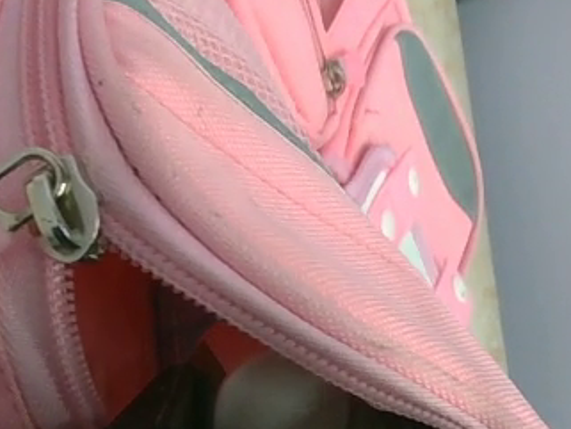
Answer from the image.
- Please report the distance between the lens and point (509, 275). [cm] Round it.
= 72
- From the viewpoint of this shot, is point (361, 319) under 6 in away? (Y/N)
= Y
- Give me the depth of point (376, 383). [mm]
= 102
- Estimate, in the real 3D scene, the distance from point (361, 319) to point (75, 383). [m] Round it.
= 0.05
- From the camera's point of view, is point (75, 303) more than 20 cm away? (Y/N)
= N
